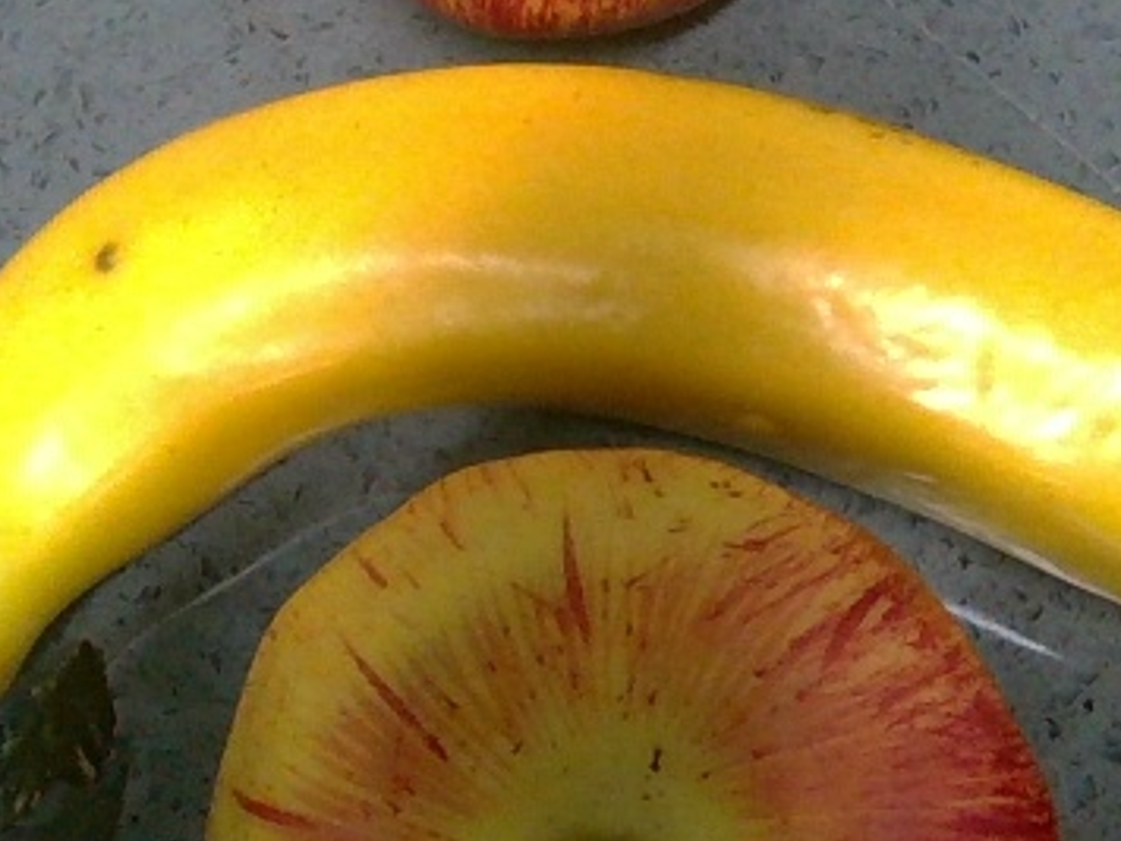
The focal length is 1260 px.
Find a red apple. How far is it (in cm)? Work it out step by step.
Location: (637, 829)
Opposite edges: (215, 787), (1043, 787)
Size in the image = 1043 − 215 = 828 px
Real size ≈ 6.2 cm
Distance = focal length × real size ÷ size in the image = 1260 × 6.2 ÷ 828 = 9.4 cm
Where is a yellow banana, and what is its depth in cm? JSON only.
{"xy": [688, 294], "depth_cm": 13.1}
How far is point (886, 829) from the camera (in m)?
0.09
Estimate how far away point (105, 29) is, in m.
0.19
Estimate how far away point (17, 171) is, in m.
0.18
